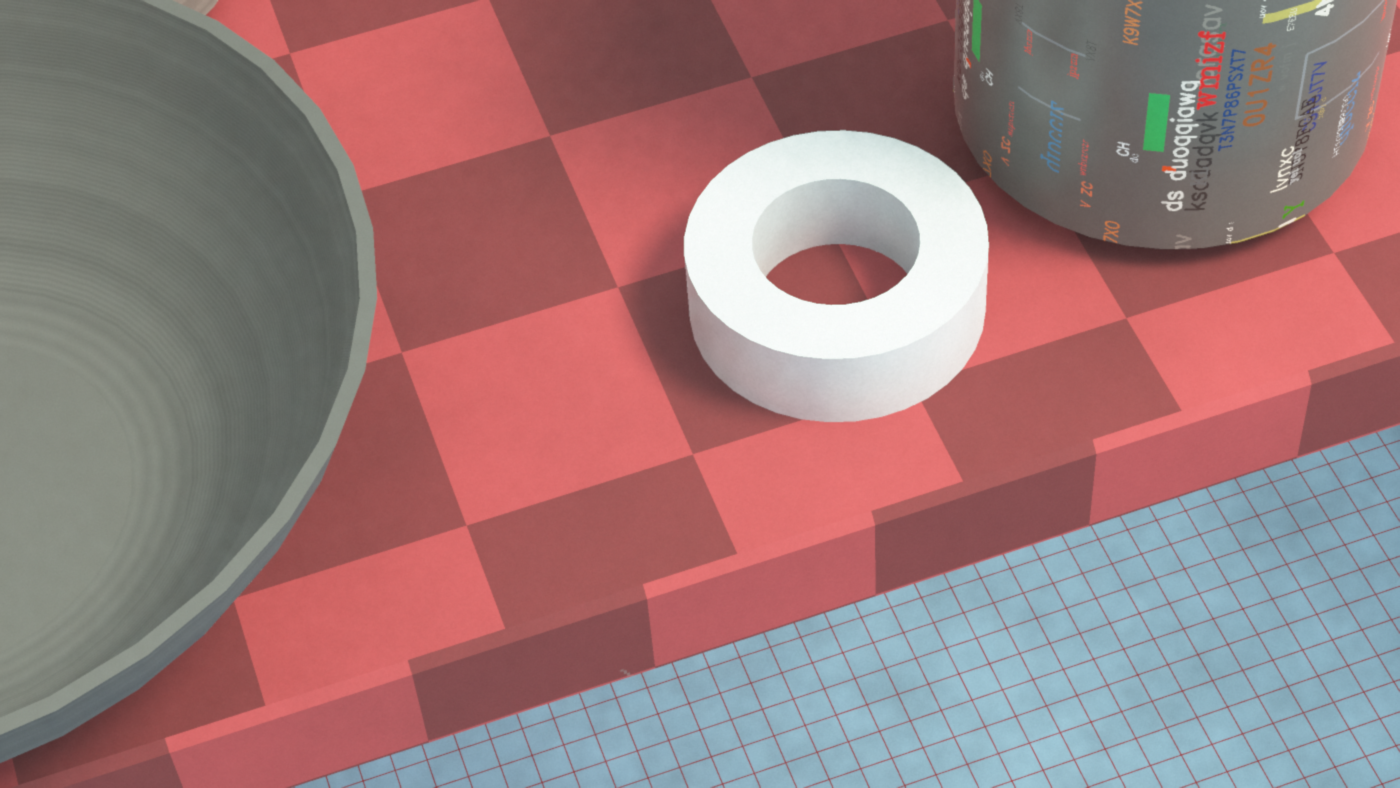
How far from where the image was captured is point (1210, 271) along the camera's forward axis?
53.7cm

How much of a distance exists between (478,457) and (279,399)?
40 mm

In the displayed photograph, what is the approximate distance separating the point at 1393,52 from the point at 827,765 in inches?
40.61

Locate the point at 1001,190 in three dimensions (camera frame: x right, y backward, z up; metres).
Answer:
(0.061, -0.553, 0.041)

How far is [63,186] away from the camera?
0.54 m

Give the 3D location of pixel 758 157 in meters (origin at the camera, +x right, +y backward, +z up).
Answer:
(0.011, -0.536, 0.046)

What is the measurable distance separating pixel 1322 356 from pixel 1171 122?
0.06 meters

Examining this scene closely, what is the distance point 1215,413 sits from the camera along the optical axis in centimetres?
51.8

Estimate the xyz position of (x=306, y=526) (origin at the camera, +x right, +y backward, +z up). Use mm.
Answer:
(-73, -510, -25)

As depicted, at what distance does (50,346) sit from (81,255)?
0.02m

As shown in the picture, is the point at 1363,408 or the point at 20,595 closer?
the point at 20,595

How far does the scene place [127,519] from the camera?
1.667 feet

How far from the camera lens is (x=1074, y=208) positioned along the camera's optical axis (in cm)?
53.3

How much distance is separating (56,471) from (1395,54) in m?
0.28

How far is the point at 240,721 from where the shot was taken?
486 millimetres

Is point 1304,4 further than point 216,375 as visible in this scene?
No

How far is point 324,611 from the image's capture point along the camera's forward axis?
0.50m

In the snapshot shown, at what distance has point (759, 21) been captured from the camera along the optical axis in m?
0.59

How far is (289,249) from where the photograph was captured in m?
0.51

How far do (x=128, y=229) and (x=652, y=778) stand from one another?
1.06 meters
